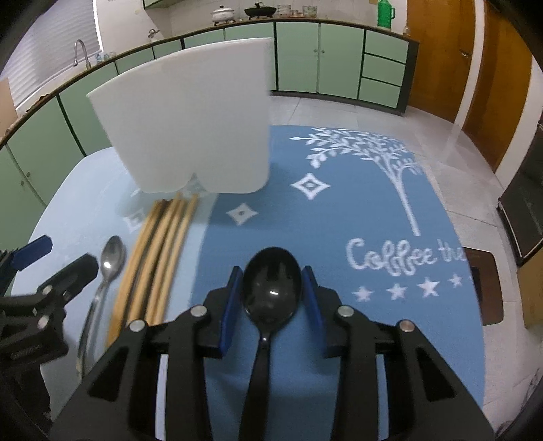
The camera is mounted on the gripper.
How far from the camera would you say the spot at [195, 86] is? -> I'd estimate 97 millimetres.
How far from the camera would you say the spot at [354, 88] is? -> I'd estimate 1424 millimetres.
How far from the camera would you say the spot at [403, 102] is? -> I'd estimate 1348 millimetres.
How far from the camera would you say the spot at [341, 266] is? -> I'd estimate 133 millimetres.
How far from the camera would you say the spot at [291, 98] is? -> I'd estimate 1625 millimetres.
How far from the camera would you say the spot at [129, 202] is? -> I'd estimate 181 millimetres.
